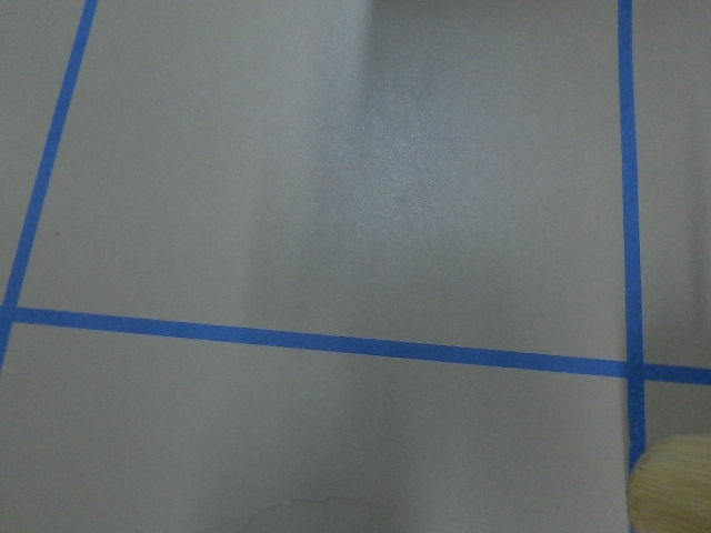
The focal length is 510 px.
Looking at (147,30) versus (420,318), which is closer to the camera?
(420,318)

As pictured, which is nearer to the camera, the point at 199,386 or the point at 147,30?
the point at 199,386

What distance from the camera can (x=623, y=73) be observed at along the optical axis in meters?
0.361

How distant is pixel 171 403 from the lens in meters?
0.319

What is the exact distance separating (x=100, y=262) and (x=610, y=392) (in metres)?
0.335

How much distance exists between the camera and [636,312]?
12.66 inches

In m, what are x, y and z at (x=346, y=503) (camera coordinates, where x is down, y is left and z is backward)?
(0.140, 0.006, -0.302)

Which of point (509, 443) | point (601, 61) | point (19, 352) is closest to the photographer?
point (509, 443)

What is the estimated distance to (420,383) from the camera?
316 mm

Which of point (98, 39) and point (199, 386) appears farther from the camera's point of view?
point (98, 39)

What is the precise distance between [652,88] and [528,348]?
205 mm

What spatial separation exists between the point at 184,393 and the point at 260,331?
0.060 meters

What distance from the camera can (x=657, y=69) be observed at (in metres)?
0.361

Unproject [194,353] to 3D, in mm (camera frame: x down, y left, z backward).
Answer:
(56, 103, -325)

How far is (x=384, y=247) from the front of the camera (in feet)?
1.107

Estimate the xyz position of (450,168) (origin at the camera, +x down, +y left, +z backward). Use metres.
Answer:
(-0.066, -0.064, -0.349)

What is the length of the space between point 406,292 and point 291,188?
105 millimetres

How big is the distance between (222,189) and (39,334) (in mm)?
151

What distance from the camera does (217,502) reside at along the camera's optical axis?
0.998 feet

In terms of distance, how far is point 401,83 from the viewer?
0.365 m

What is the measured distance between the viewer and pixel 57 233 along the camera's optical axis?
34.9cm

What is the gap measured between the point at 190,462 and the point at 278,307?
0.107 metres

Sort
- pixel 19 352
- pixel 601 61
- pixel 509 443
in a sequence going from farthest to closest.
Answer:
pixel 601 61 → pixel 19 352 → pixel 509 443
